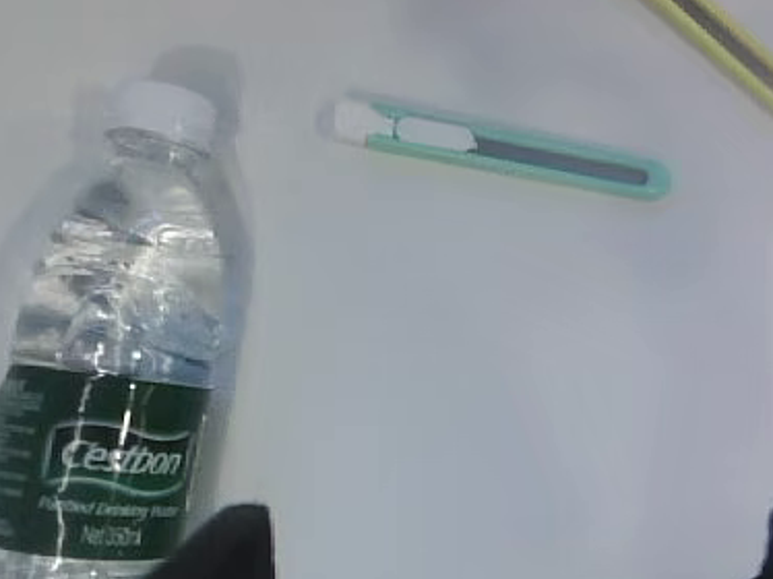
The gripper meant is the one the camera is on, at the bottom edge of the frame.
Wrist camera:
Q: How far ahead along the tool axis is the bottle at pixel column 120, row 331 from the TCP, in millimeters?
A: 182
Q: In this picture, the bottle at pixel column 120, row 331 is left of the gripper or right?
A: left
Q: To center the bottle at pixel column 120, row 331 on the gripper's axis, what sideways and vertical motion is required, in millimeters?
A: left 118, down 44
